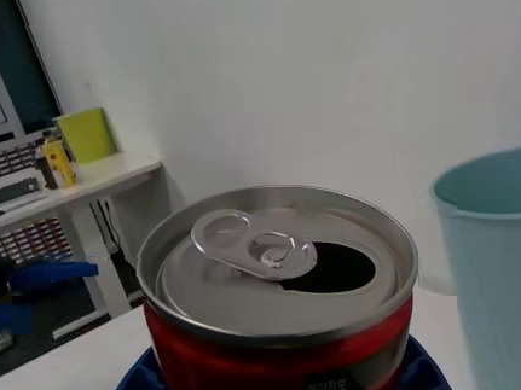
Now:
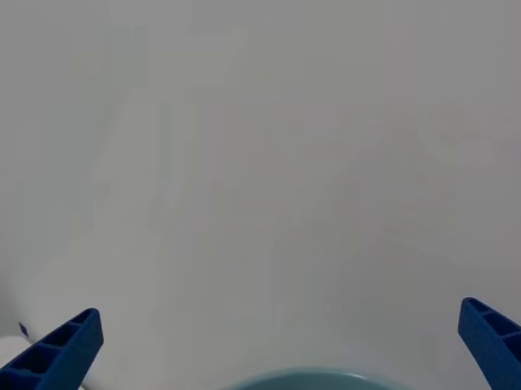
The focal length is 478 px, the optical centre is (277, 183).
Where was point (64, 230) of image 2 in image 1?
[321, 141]
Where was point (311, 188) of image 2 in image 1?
[507, 40]
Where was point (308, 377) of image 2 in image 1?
[518, 153]
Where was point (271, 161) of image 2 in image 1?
[479, 32]
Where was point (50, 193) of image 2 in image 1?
[309, 118]
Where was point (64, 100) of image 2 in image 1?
[322, 45]
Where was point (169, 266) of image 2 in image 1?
[408, 134]
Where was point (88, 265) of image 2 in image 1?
[341, 160]
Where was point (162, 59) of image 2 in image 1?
out of view
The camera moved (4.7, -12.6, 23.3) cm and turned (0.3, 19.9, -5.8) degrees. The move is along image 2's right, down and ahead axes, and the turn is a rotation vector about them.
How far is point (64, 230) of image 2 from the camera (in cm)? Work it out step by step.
Same point in image 1: (321, 141)
Lens distortion: small
With the camera's turn undone = (321, 141) rotated by (-0.3, -19.9, 5.8) degrees = (157, 139)
Parallax in x = 157 − 64 = 93 px
Pixels from centre = 157 − 277 = -120 px
Depth = (focal length × move right − pixels from centre × move ahead) ÷ parallax = (478 × 4.7 − (-120) × 23.3) ÷ 93 = (2246.6 − (-2796)) ÷ 93 = 5042.6 ÷ 93 = 54.2 cm
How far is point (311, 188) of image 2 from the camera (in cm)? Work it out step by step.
Same point in image 1: (507, 40)
Lens distortion: small
With the camera's turn undone = (507, 40) rotated by (-0.3, -19.9, 5.8) degrees = (337, 70)
Parallax in y = 70 − 188 = -118 px
Pixels from centre = 70 − 183 = -113 px
Depth = (focal length × move down − pixels from centre × move ahead) ÷ parallax = (478 × (-12.6) − (-113) × 23.3) ÷ (-118) = (-6022.8 − (-2632.9)) ÷ (-118) = -3389.9 ÷ (-118) = 28.7 cm
